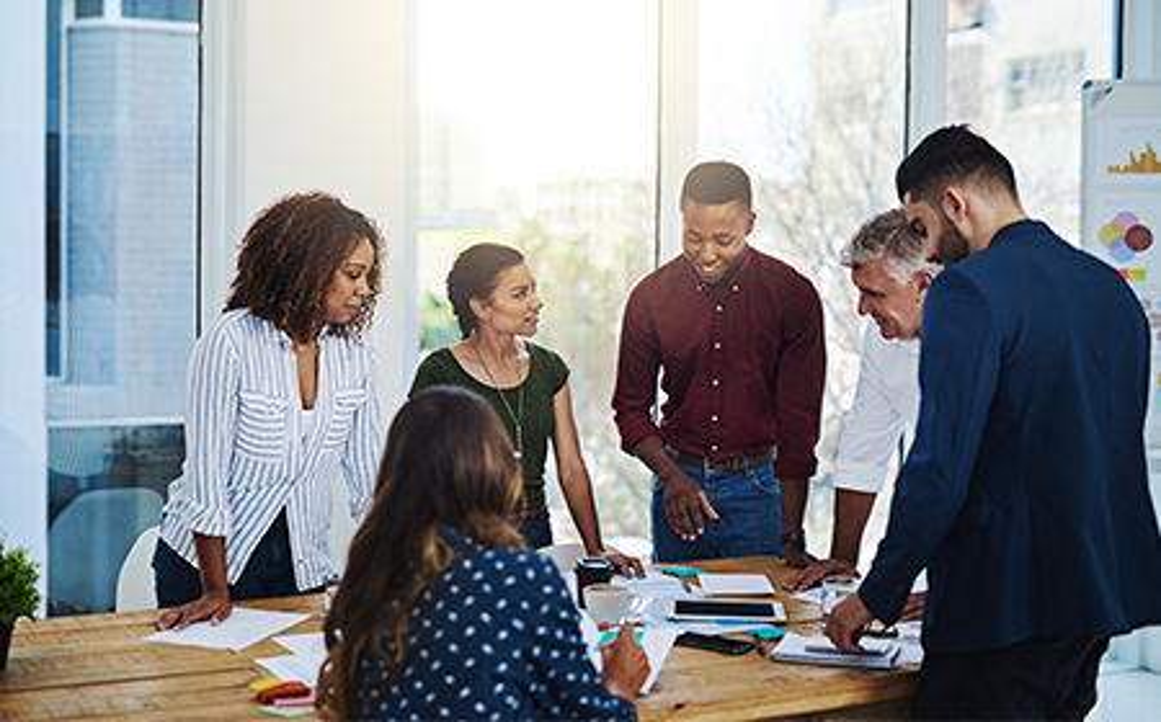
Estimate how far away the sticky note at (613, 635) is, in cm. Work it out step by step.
Edge pixels: (598, 640), (644, 634)
Actual size ~ 8.6 cm
Size in pixels = sqrt((644 - 598)**2 + (640 - 634)**2) = 46 px
Focal length ~ 1090 px
Distance = focal length * actual size / size in pixels = 1090 * 8.6 / 46 = 203.8 cm
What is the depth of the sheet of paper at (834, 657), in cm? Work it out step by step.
Edge pixels: (774, 646), (900, 655)
Actual size ~ 21.9 cm
Size in pixels = sqrt((900 - 774)**2 + (655 - 646)**2) = 126 px
Distance = focal length * actual size / size in pixels = 1090 * 21.9 / 126 = 189.5 cm
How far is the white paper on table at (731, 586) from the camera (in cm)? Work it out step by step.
Edge pixels: (698, 584), (772, 584)
Actual size ~ 16.2 cm
Size in pixels = 772 - 698 = 74 px
Distance = focal length * actual size / size in pixels = 1090 * 16.2 / 74 = 238.6 cm
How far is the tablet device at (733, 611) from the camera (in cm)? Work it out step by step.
Edge pixels: (667, 609), (785, 612)
Actual size ~ 23.4 cm
Size in pixels = sqrt((785 - 667)**2 + (612 - 609)**2) = 118 px
Distance = focal length * actual size / size in pixels = 1090 * 23.4 / 118 = 216.2 cm
